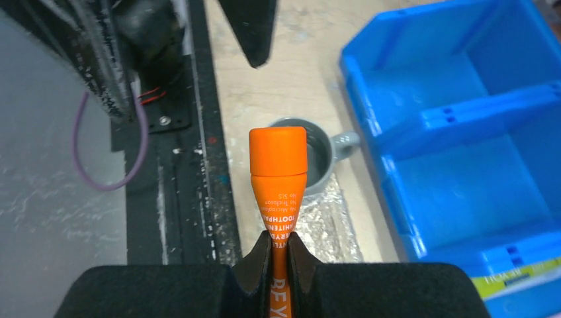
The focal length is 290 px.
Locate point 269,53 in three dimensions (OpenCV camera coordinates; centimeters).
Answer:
(-1.0, -6.7, 17.7)

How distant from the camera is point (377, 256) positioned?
1.225ft

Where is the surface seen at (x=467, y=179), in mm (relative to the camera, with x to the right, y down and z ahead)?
(258, 23, 404)

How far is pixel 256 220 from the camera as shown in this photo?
0.387 meters

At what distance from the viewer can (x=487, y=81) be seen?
44.2 centimetres

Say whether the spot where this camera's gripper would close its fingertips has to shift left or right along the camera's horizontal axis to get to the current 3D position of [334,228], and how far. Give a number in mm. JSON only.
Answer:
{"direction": "right", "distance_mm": 67}

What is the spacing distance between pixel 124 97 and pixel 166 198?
30.8 centimetres

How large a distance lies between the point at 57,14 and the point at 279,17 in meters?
0.448

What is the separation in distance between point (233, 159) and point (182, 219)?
0.349 feet

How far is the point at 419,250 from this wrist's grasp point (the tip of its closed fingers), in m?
0.244

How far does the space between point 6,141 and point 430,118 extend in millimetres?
569

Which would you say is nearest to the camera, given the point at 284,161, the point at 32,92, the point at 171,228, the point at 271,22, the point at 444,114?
the point at 284,161

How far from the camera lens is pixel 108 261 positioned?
36.1cm

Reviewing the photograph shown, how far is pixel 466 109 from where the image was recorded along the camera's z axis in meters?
0.316

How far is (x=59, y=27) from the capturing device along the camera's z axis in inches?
3.89

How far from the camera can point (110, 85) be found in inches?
4.13

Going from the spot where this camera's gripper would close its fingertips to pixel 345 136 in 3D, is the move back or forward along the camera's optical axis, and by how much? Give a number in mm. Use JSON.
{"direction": "forward", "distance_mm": 193}

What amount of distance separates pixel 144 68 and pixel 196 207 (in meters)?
0.200

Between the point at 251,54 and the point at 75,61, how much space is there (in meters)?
0.099

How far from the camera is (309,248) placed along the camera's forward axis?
0.373 m

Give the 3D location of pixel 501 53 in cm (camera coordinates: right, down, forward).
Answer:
(31.1, -15.6, 40.7)

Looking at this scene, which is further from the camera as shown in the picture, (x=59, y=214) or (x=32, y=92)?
(x=32, y=92)

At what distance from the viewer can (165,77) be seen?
0.418 metres

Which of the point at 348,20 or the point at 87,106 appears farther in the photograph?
the point at 348,20

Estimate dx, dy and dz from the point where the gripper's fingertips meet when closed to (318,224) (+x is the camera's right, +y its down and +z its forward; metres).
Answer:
(0.046, 0.047, 0.237)

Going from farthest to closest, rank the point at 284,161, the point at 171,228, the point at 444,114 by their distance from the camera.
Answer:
1. the point at 171,228
2. the point at 444,114
3. the point at 284,161

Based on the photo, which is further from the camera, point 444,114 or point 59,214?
point 59,214
